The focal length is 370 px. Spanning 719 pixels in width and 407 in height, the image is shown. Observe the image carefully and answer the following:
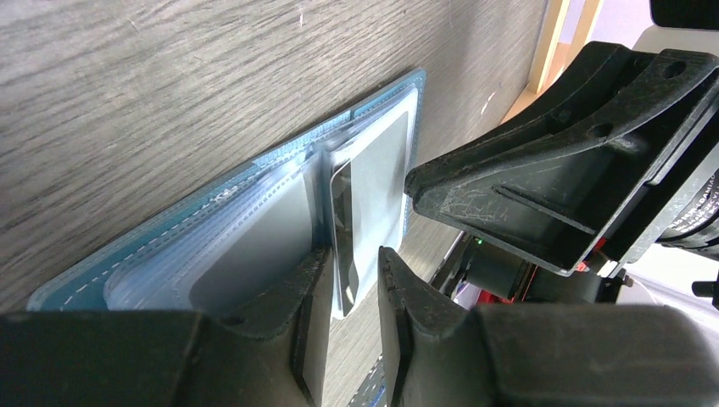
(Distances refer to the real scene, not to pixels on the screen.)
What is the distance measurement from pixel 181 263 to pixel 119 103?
36 mm

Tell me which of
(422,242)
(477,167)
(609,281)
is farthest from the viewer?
(609,281)

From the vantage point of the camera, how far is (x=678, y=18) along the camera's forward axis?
172mm

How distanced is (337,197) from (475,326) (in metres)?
0.098

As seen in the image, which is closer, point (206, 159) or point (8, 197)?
point (8, 197)

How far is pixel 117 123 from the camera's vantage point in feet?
0.231

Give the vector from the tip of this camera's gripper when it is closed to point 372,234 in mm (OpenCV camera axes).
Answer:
(8, -5, 18)

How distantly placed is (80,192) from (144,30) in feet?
0.108

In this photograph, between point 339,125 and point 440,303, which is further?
point 339,125

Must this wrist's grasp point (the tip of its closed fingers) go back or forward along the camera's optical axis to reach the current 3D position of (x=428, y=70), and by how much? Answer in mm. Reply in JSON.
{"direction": "forward", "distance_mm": 31}

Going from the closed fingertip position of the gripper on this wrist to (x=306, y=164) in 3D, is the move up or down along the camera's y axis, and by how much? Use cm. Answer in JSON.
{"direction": "up", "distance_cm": 3.1}

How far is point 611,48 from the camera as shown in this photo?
0.170 m

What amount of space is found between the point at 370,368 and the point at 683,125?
250 mm

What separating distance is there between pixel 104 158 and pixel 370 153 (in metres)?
0.088

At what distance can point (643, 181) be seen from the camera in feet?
0.481

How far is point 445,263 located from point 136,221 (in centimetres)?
33.9

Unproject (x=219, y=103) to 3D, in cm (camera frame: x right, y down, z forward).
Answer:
(-3.4, -2.5, 8.8)

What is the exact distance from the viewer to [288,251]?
118 millimetres

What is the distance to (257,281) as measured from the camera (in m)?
0.108

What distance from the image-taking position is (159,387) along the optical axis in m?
0.030

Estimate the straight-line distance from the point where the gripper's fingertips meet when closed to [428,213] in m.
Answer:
0.039

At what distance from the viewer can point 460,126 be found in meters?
0.259

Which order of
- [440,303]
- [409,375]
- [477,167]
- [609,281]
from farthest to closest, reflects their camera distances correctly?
[609,281]
[477,167]
[440,303]
[409,375]

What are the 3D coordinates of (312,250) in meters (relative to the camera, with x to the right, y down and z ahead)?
(-0.017, 0.016, 0.131)

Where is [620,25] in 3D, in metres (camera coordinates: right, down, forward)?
(0.324, -0.224, 0.449)

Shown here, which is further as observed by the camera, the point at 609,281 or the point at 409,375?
the point at 609,281

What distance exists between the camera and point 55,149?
0.064 meters
